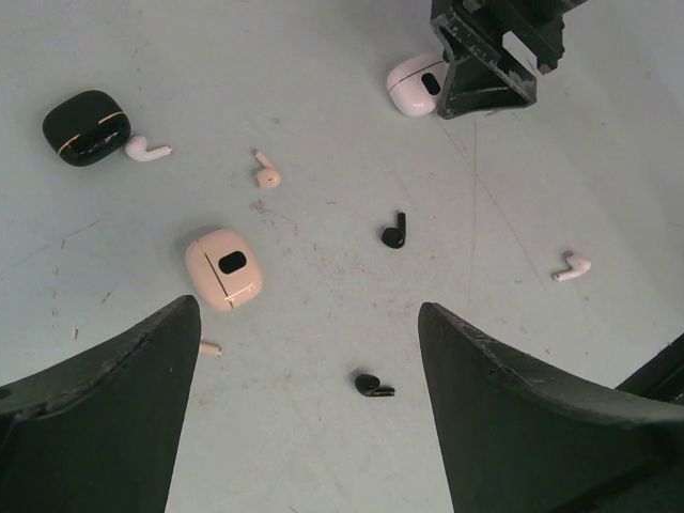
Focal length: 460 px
- width across the pale pink case at (222, 264) (millimeters): 44
- the pale pink case at (222, 264) z distance from camera (millimeters): 308
- d(the white earbud at (137, 150), the pale pink case at (222, 264)) (millimeters): 107
